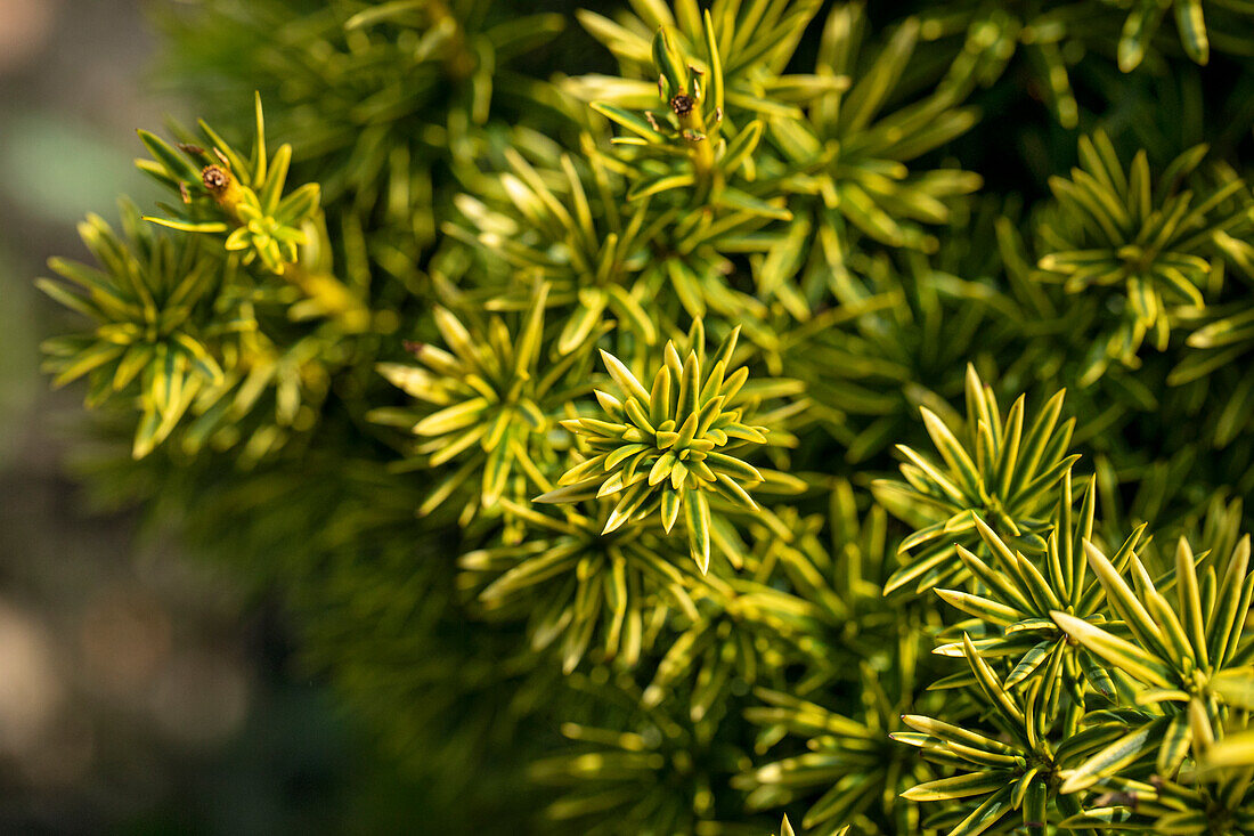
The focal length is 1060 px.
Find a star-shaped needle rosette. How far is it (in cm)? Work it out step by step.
Position in the image: (668, 444)
Endpoints: (538, 501), (747, 373)
Span in pixels = sqrt((747 - 538)^2 + (501 - 373)^2) = 245 px
Real span: about 3.8 cm
Depth = focal length * real span / span in pixels = 1060 * 3.8 / 245 = 16.4 cm
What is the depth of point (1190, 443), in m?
0.222
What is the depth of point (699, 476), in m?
0.165
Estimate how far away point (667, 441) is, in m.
0.164
